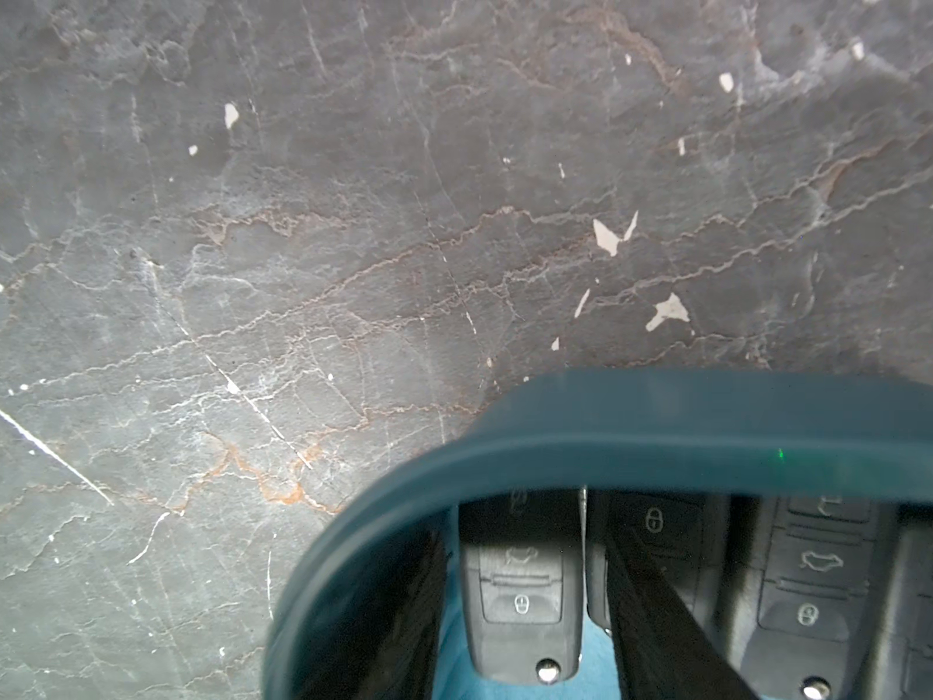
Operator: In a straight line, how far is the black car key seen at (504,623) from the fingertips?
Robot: 1.4 centimetres.
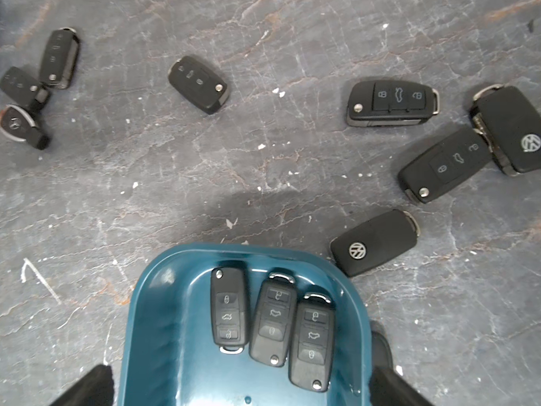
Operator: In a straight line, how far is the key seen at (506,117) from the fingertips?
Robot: 25.7 centimetres.
